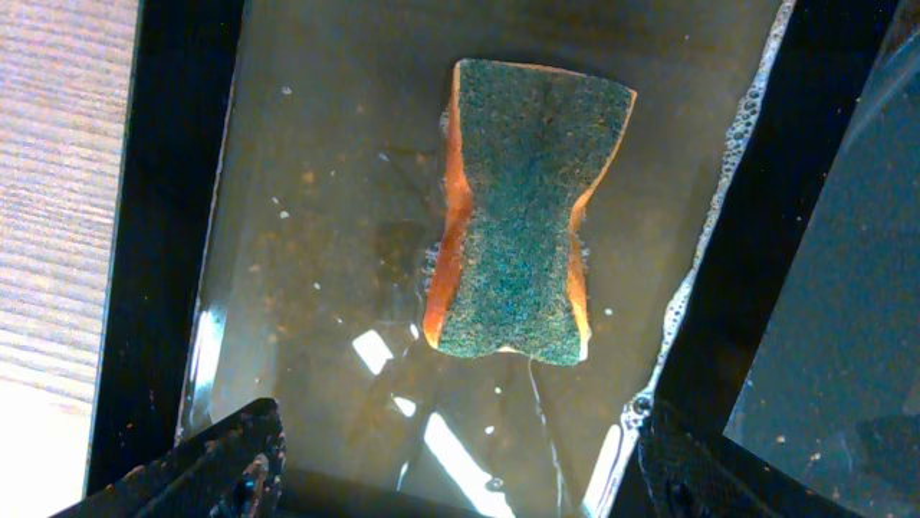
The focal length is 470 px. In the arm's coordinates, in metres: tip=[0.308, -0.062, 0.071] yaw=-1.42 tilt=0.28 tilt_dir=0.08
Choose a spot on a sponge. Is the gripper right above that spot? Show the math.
Sponge: pixel (538, 117)
Spot straight below the gripper: (456, 341)
Offset right in the image ≈ 0.022 m
Offset up in the image ≈ 0.066 m
Image right, in the arm's axes = (cos(yaw), sin(yaw)) = (cos(-1.42), sin(-1.42)) = (0.150, -0.989)
Image up, in the arm's axes = (-sin(yaw), cos(yaw)) = (0.989, 0.150)
Move = offset right * image right + offset up * image up = 0.022 * (0.150, -0.989) + 0.066 * (0.989, 0.150) = (0.069, -0.012) m
Target = tip + move = (0.308, -0.062) + (0.069, -0.012) = (0.377, -0.074) m
Distance to move = sqrt(0.069^2 + (-0.012)^2) = 0.070 m
Lined up (within 0.02 m)? 0.070 >= 0.02, so no
